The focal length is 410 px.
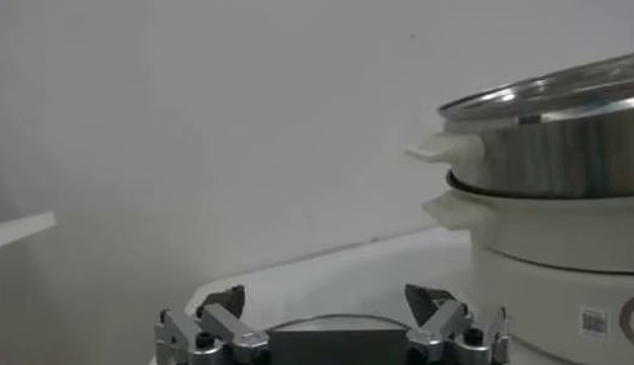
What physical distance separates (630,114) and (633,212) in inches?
2.52

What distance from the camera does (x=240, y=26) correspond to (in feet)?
2.15

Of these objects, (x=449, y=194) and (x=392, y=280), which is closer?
(x=449, y=194)

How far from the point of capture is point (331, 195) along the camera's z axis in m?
0.71

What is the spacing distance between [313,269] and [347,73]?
32.7cm

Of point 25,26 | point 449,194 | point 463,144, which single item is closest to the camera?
point 463,144

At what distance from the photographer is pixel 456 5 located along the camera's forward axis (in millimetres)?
659

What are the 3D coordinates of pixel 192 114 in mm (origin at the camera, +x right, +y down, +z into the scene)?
(-209, -114, 677)

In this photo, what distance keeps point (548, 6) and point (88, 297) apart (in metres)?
0.94

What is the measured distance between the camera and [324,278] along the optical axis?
0.62 meters

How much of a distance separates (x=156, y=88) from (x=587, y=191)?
617mm

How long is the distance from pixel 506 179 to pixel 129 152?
0.60 meters

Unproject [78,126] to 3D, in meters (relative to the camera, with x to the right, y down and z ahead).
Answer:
(-0.406, -0.095, 0.675)

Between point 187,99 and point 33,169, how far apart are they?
0.30 m

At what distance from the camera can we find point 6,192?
2.270 ft

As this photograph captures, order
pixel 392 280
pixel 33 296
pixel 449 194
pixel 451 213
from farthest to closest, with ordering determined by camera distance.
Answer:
pixel 33 296
pixel 392 280
pixel 449 194
pixel 451 213

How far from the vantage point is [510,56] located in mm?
675

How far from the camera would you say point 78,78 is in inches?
25.98

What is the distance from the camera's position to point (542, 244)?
12.19 inches

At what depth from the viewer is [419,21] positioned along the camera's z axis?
0.66 metres

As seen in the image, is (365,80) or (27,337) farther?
(27,337)

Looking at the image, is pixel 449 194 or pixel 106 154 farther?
pixel 106 154

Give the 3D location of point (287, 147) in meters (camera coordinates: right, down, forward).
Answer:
(-0.051, -0.059, 0.693)
